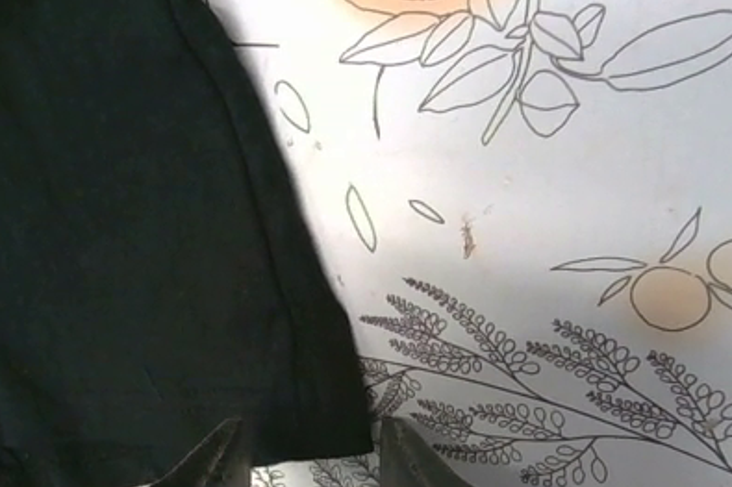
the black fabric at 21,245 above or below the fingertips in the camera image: Above.
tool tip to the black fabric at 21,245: 0.100 m.
